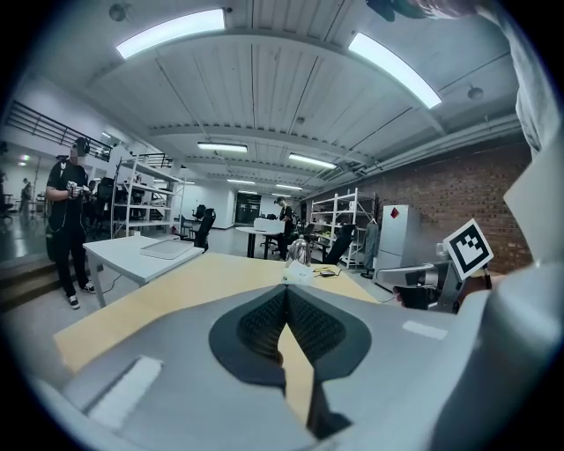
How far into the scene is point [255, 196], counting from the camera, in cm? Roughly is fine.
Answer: 516 centimeters
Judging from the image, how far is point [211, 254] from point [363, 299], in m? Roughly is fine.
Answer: 0.99 meters
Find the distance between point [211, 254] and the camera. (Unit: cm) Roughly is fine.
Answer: 89 centimeters
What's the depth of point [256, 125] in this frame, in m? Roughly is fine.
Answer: 2.30 meters
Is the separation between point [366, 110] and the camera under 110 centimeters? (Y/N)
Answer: N
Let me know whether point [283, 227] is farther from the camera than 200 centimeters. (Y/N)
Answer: Y
